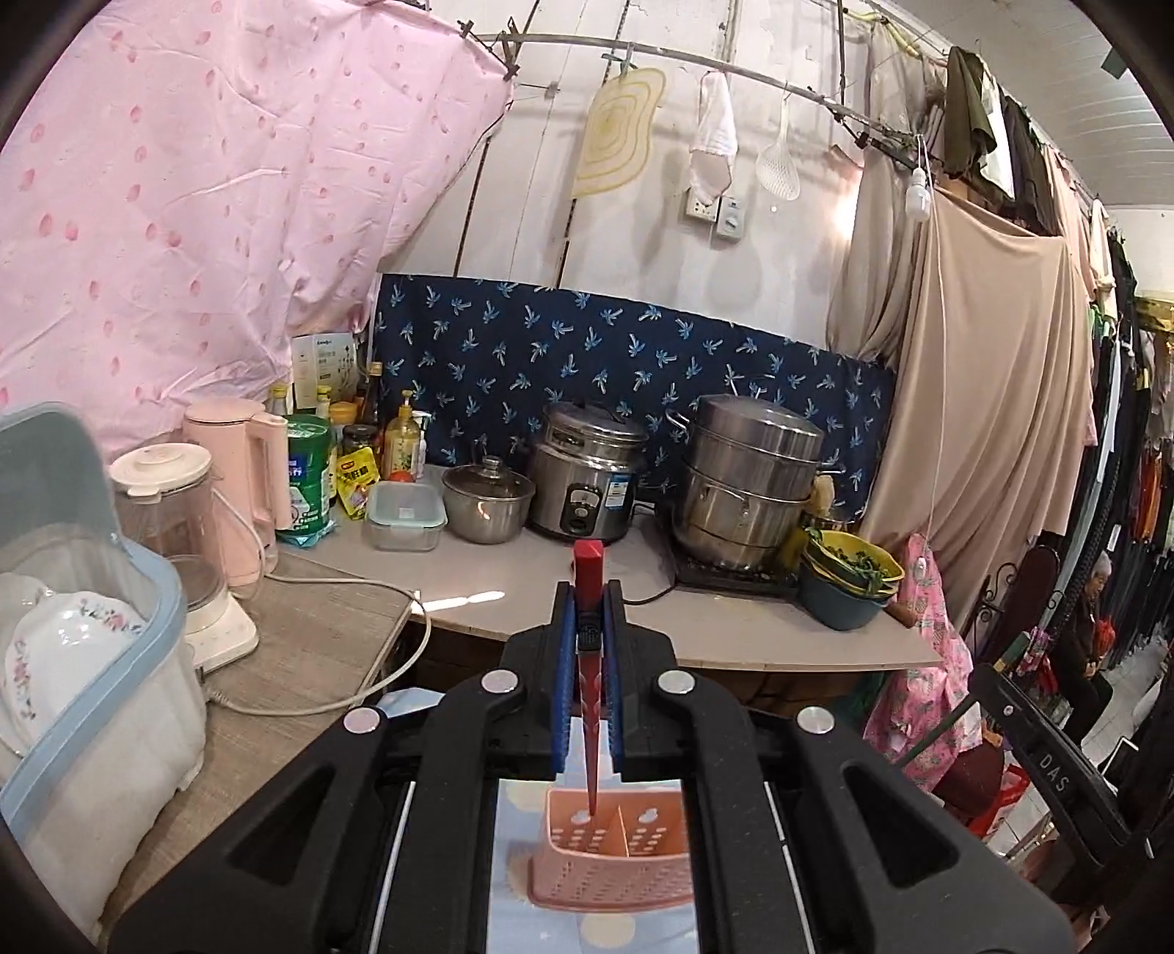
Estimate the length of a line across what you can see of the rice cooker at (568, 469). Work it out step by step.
Real size ~ 22.3 cm
Edges: (531, 459), (635, 487)
Apparent size = sqrt((635 - 531)**2 + (487 - 459)**2) = 108 px
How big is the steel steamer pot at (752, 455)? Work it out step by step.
Real size ~ 34.0 cm
Edges: (725, 568), (750, 398)
Apparent size = sqrt((750 - 725)**2 + (568 - 398)**2) = 172 px
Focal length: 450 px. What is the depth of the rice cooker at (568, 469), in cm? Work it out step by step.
Depth = focal length * real size / apparent size = 450 * 22.3 / 108 = 92.9 cm
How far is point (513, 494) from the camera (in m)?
0.86
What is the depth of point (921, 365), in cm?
95.9
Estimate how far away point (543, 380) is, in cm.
111.7
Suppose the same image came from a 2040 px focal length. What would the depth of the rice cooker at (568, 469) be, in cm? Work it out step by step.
Depth = focal length * real size / apparent size = 2040 * 22.3 / 108 = 421.2 cm
